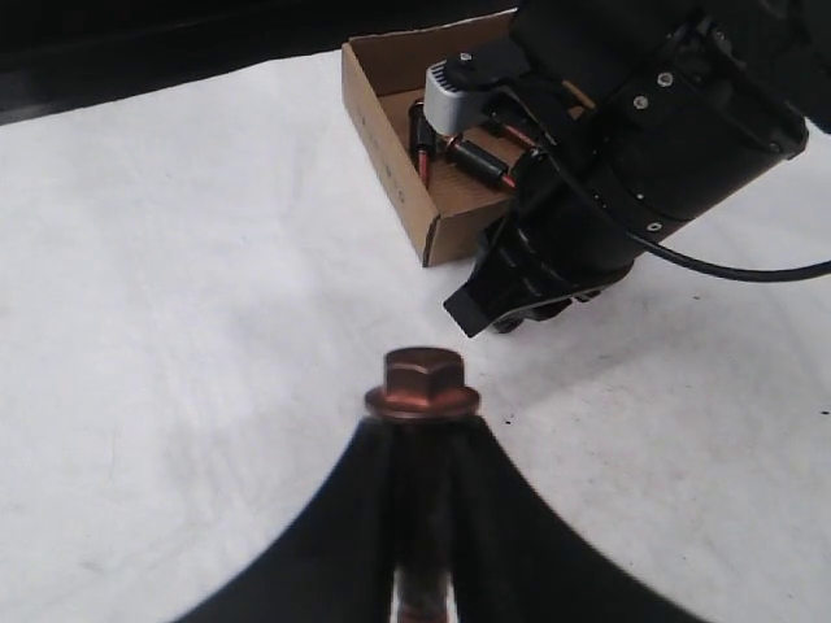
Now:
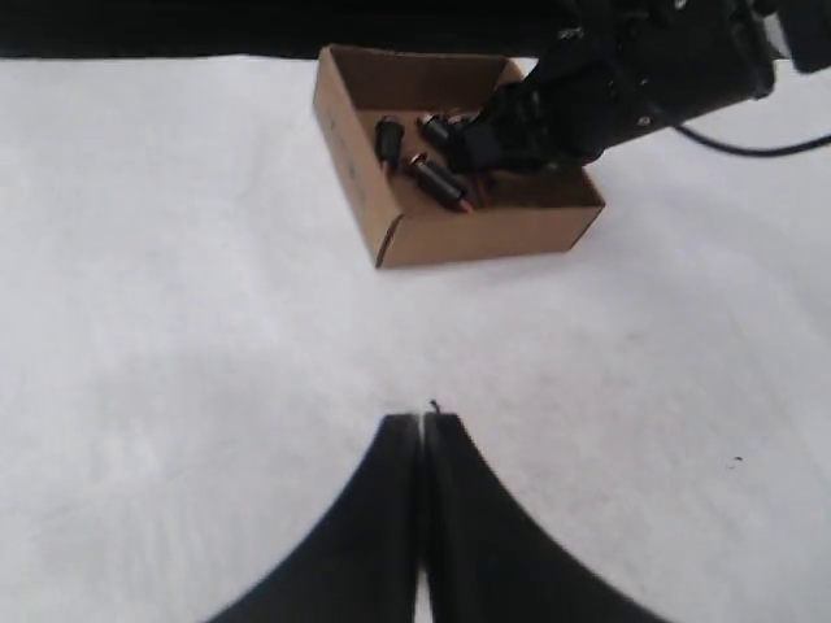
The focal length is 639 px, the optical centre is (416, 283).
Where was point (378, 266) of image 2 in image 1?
[425, 265]
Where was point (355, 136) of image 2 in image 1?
[384, 138]
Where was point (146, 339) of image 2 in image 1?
[214, 375]
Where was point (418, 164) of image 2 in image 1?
[455, 146]
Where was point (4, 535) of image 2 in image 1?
[117, 579]
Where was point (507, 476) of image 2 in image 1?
[576, 468]
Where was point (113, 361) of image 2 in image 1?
[189, 402]
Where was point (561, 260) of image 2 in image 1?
hidden
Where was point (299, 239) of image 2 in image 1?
[345, 249]
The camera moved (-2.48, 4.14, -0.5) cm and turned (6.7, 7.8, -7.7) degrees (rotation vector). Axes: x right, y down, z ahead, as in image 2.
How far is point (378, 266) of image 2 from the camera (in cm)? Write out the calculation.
In image 1: (425, 265)
Lens distortion: small
With the camera's turn undone = (425, 265) rotated by (-6.7, -7.8, 7.7) degrees = (335, 335)
Shift in y = 335 − 266 = 69 px
Pixels from centre = 335 − 283 = 52 px
Depth = (focal length × move down − pixels from centre × move ahead) / shift = (639 × 4.14 − 52 × (-0.5)) / 69 = (2645.46 − (-26)) / 69 = 2671.46 / 69 = 38.7 cm
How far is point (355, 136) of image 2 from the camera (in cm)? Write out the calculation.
In image 1: (384, 138)
Lens distortion: small
With the camera's turn undone = (384, 138) rotated by (-6.7, -7.8, 7.7) degrees = (312, 205)
Shift in y = 205 − 136 = 69 px
Pixels from centre = 205 − 283 = -78 px
Depth = (focal length × move down − pixels from centre × move ahead) / shift = (639 × 4.14 − (-78) × (-0.5)) / 69 = (2645.46 − 39) / 69 = 2606.46 / 69 = 37.8 cm
